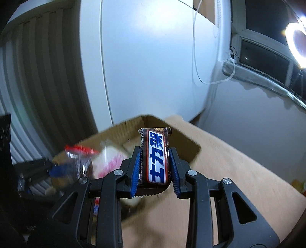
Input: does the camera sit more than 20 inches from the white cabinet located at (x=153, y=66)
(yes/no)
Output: no
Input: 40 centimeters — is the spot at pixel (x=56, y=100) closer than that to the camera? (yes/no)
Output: yes
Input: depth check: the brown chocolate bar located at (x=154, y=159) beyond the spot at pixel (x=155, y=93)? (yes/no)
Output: no
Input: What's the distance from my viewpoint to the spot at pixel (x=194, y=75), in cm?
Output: About 43.3 centimeters from the camera.
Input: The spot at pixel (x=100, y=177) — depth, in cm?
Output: Around 15.4 centimeters.
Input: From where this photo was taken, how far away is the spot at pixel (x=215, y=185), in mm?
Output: About 64 millimeters from the camera.
